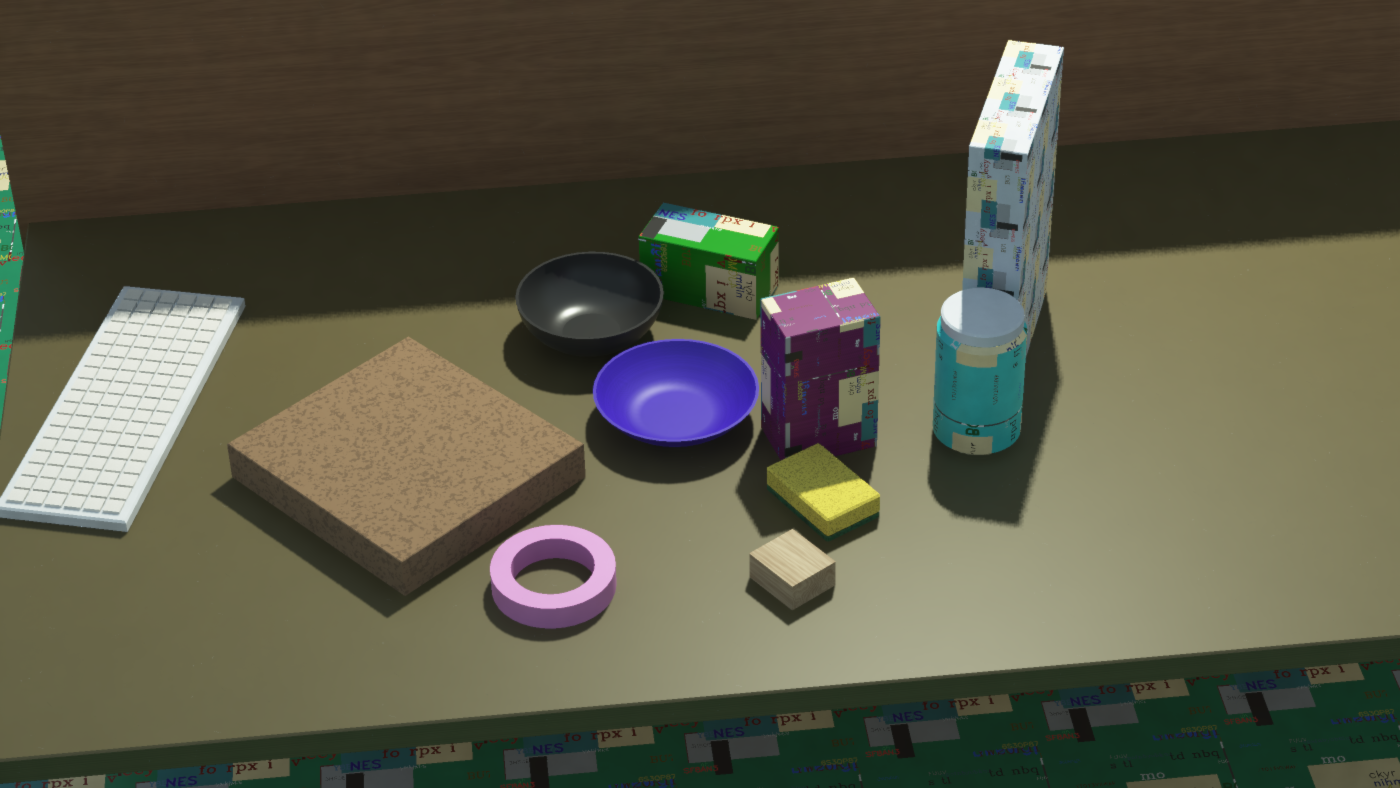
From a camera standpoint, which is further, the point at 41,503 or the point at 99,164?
the point at 99,164

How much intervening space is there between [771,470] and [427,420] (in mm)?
332

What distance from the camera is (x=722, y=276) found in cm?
288.7

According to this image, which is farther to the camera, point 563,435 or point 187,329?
point 187,329

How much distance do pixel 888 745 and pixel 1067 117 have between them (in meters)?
0.75

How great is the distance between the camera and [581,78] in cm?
302.8

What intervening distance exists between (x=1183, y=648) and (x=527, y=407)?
2.271ft

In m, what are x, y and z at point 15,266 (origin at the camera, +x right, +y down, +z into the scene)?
(-0.975, -0.182, 4.068)

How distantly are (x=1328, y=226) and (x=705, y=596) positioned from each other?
869 millimetres

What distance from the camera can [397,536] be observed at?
2587 millimetres

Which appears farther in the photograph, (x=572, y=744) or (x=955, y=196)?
(x=572, y=744)

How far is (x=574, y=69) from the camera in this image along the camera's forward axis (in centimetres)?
302.1

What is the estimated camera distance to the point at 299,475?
2658 mm

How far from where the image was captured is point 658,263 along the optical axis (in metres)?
2.91

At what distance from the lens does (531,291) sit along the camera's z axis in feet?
9.49

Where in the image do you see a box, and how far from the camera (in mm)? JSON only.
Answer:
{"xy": [711, 259], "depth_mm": 2879}

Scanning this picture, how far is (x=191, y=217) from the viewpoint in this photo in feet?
10.06

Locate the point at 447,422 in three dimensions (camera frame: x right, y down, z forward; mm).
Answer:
(-240, 27, 2716)
